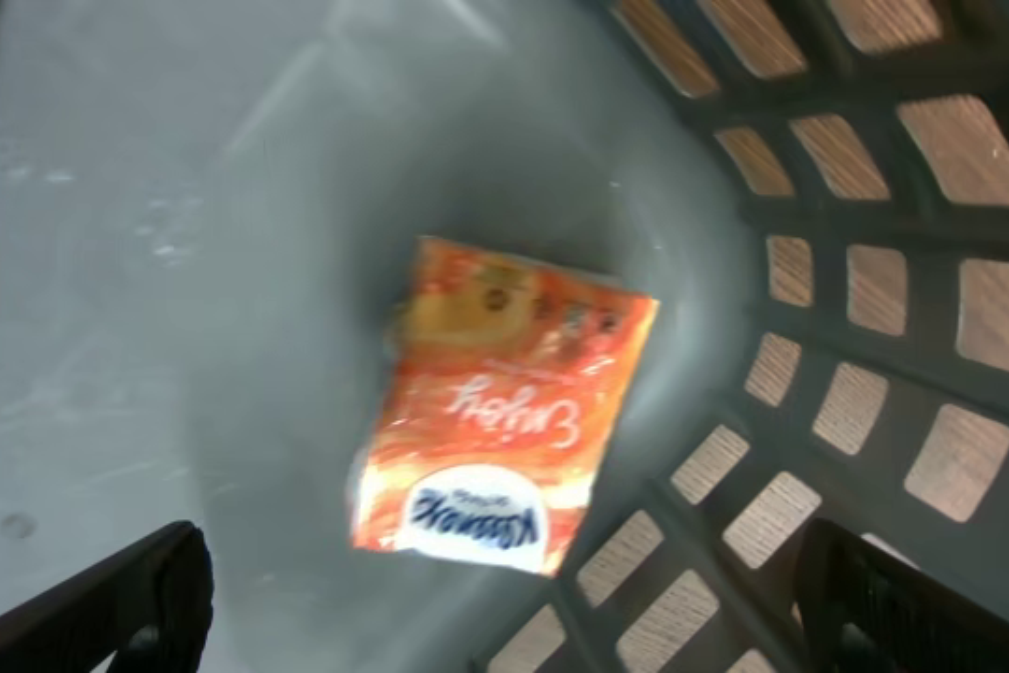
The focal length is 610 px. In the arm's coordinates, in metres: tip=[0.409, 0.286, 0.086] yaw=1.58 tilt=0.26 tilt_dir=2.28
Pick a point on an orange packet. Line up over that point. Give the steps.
Orange packet: pixel (522, 335)
Going straight down, the gripper lands at: (464, 440)
Offset right in the image ≈ 0.012 m
Offset up in the image ≈ 0.023 m
Image right, in the arm's axes = (cos(yaw), sin(yaw)) = (cos(1.58), sin(1.58)) = (-0.009, 1.000)
Image up, in the arm's axes = (-sin(yaw), cos(yaw)) = (-1.000, -0.009)
Move = offset right × image right + offset up × image up = 0.012 × (-0.009, 1.000) + 0.023 × (-1.000, -0.009) = (-0.023, 0.012) m
Goal = tip + move = (0.409, 0.286) + (-0.023, 0.012) = (0.386, 0.298) m
Length of the move = √((-0.023)² + 0.012²) = 0.026 m
Lined up before moving (within 0.02 m)? 0.026 ≥ 0.02, so no
